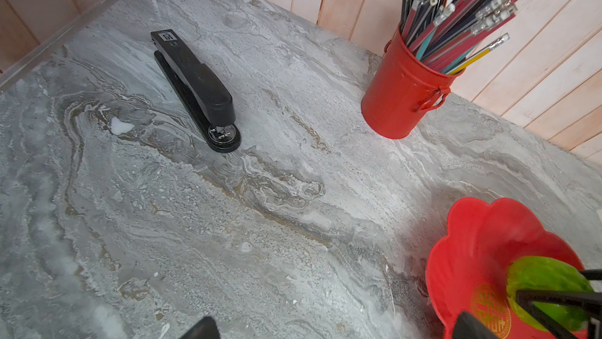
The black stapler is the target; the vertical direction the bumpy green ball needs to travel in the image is up.
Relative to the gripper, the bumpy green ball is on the right.
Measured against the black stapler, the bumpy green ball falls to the right in the image.
